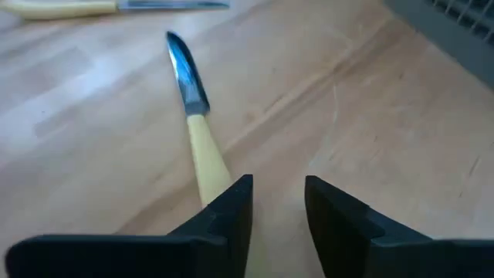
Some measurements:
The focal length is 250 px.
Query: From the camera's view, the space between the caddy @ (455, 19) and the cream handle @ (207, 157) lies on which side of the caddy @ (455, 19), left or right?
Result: Left
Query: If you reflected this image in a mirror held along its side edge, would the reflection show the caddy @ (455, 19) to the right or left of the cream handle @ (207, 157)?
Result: Left
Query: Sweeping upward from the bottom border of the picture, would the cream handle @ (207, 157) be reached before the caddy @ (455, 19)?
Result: Yes
